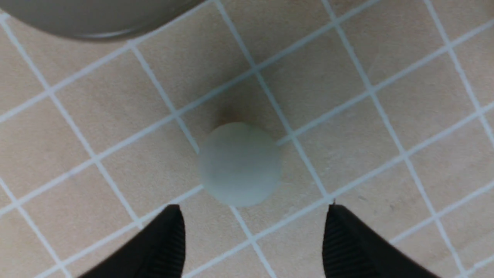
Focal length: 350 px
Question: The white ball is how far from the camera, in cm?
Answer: 16.1 cm.

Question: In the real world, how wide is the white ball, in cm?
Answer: Around 4.0 cm, I'd say.

